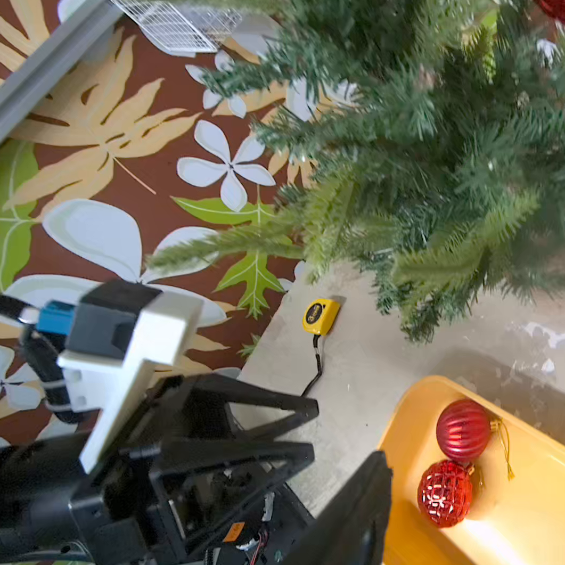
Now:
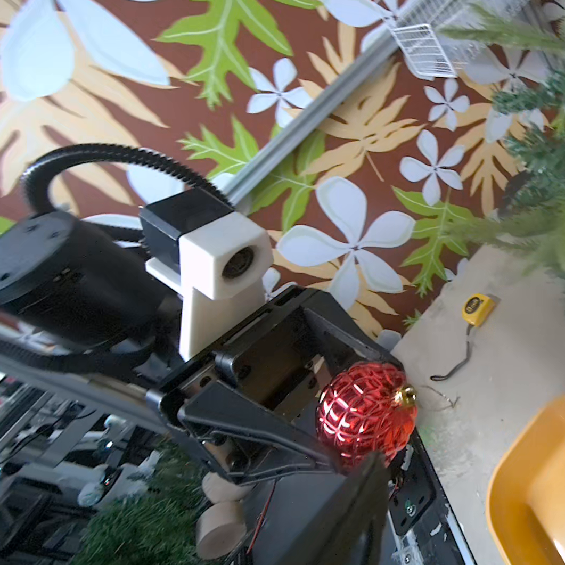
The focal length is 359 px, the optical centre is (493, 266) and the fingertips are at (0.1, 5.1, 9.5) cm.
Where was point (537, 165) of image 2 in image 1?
[297, 153]
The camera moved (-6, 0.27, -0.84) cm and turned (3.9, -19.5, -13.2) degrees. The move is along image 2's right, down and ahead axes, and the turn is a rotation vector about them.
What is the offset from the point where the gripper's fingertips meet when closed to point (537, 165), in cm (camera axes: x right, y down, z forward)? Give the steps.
Same point in image 1: (297, 153)
Lens distortion: small
Without the rotation = (297, 153) rotated by (-3.9, 19.5, 13.2) degrees = (460, 166)
Disparity in x = 460 − 537 = -77 px
Pixels from centre = 460 − 493 = -33 px
Depth = (focal length × move right − pixels from centre × move ahead) ÷ disparity = (359 × (-6) − (-33) × (-0.84)) ÷ (-77) = (-2154 − 27.72) ÷ (-77) = -2181.72 ÷ (-77) = 28.3 cm
Right of the camera ≈ 3.4 cm
Down from the camera ≈ -7.4 cm
From the fingertips = (right, down, depth) − fingertips = (3.4, -7.4, 28.3) − (0.1, 5.1, 9.5) = (3.3, -12.5, 18.8) cm
Between the fingers? no
